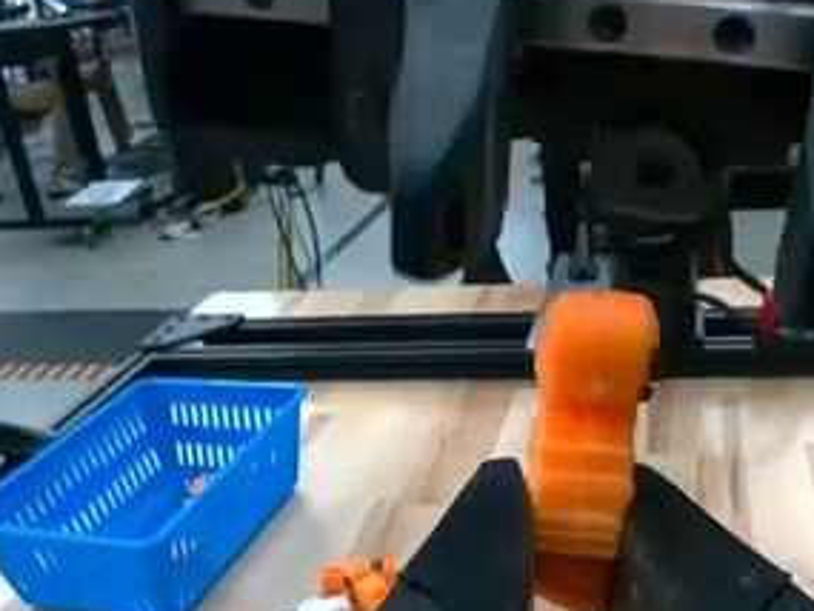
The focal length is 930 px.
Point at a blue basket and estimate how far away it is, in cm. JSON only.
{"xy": [107, 546], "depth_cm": 39.8}
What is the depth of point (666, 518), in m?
0.09
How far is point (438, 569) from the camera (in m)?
0.08
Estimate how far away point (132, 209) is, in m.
4.23
